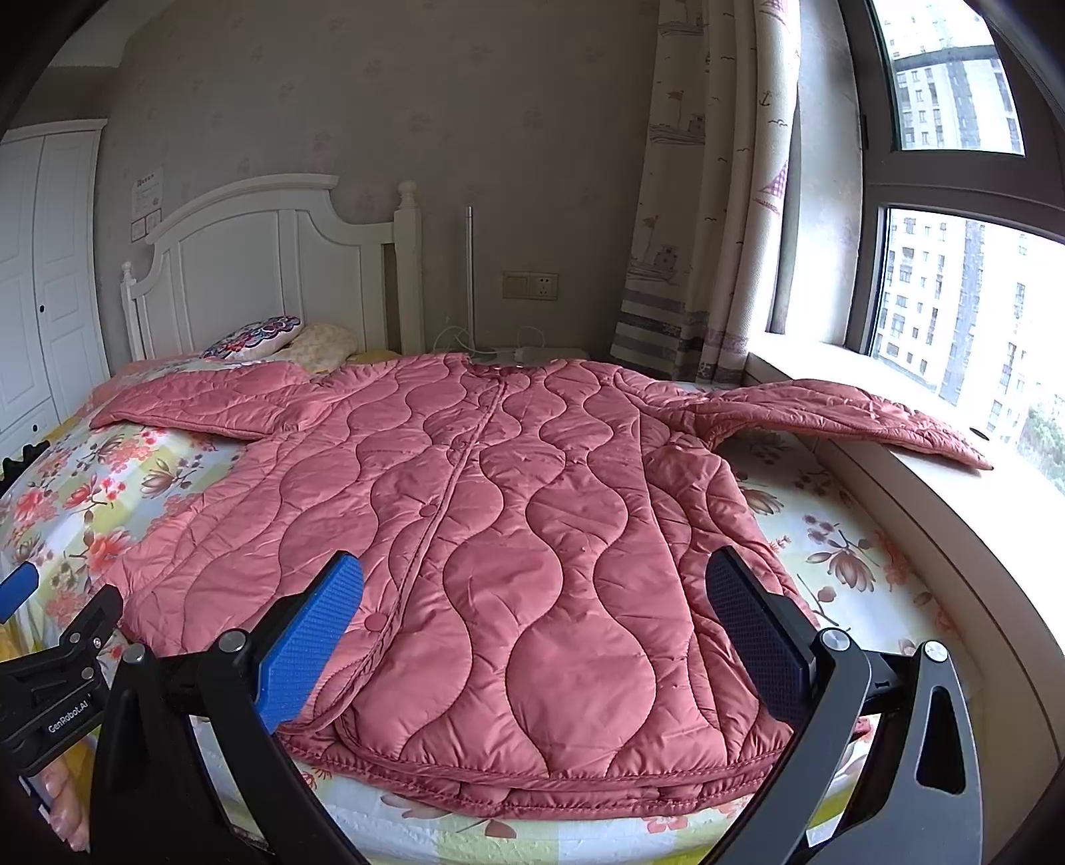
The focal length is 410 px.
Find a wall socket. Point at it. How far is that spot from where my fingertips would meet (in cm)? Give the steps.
Where the fingertips would meet: pixel (539, 552), depth ≈ 12.9 cm
Wall socket: pixel (531, 284), depth ≈ 127.0 cm
Forward = object depth - fingertip depth = 127.0 - 12.9 = 114.1 cm
Right of the fingertips ≈ -1.6 cm
Down from the fingertips ≈ -53.6 cm
Straight-line distance = sqrt(forward^2 + right^2 + down^2) = sqrt(114.1^2 + (-1.6)^2 + (-53.6)^2) = 126.1 cm
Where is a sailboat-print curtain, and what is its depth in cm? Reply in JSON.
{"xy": [706, 199], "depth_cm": 69.6}
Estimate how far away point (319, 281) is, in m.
1.201
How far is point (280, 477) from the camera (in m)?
0.341
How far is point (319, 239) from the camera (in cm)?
113.4
